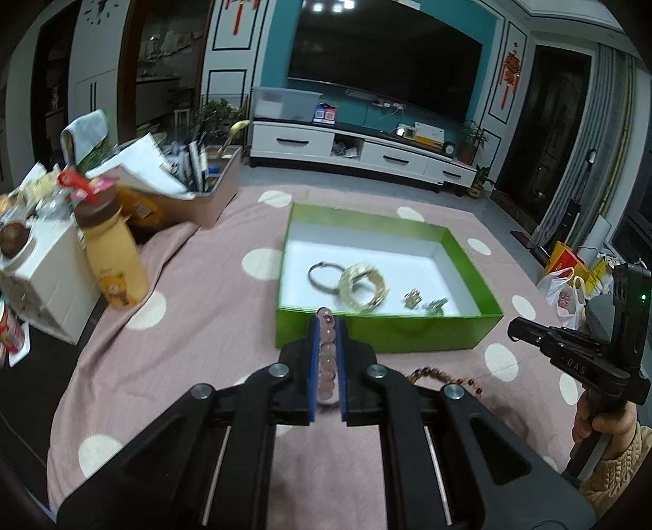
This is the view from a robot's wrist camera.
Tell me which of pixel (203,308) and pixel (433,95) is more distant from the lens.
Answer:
Pixel (433,95)
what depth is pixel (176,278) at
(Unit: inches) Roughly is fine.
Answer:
12in
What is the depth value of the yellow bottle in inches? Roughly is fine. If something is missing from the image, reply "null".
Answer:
8in
